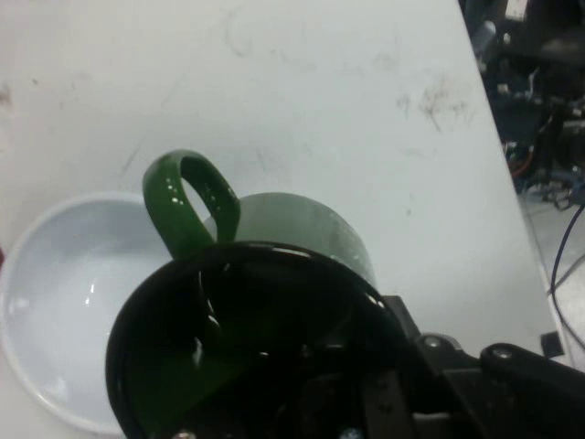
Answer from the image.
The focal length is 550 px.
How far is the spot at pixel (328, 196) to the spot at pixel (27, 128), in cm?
Roughly 23 cm.
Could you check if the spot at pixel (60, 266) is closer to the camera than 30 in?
Yes.
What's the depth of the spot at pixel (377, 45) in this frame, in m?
Maybe 0.39 m.
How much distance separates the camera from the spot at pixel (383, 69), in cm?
Depth: 39 cm.
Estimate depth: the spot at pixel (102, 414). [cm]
Depth: 38 cm.
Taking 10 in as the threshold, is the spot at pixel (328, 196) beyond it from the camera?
Yes.
